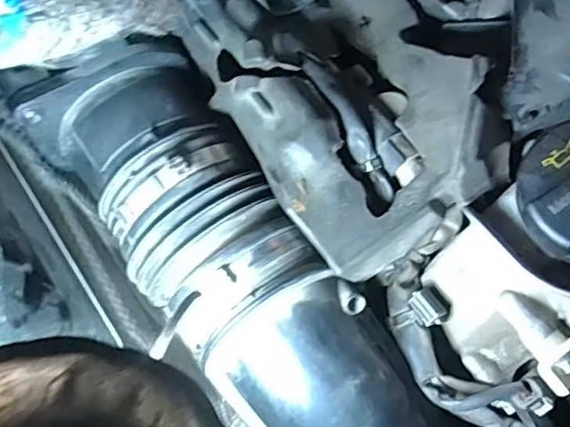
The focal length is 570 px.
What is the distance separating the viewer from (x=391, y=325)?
10.49 inches

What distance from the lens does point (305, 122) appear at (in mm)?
254

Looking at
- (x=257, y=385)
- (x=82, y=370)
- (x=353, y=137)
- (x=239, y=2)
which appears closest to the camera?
(x=82, y=370)

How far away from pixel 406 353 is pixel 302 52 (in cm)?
15.2

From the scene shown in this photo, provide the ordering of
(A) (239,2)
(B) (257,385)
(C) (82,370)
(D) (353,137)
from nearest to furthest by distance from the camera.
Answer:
1. (C) (82,370)
2. (B) (257,385)
3. (D) (353,137)
4. (A) (239,2)

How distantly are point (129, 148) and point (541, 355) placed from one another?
0.20 metres

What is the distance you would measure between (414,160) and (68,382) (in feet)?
0.60

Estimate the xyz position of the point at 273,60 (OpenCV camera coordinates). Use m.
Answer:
(-0.005, -0.072, 0.268)

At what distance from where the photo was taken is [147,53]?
0.28 metres

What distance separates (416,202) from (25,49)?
15.8 cm

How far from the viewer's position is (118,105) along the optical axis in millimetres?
266

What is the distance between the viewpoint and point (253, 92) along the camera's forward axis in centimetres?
26.8

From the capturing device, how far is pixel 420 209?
9.70 inches

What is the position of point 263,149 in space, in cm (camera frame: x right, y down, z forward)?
(-0.9, -2.9, 26.1)

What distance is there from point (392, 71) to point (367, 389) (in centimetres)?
15.5

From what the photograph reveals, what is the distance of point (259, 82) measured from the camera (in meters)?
0.27

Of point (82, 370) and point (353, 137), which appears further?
point (353, 137)

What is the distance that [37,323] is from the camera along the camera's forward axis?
281mm

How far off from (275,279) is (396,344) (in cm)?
7.1

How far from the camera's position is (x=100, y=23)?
7.37 inches

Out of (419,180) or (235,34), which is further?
(235,34)

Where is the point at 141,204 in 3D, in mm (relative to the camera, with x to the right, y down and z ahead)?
(-61, -4, 254)

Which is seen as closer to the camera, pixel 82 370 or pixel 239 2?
pixel 82 370
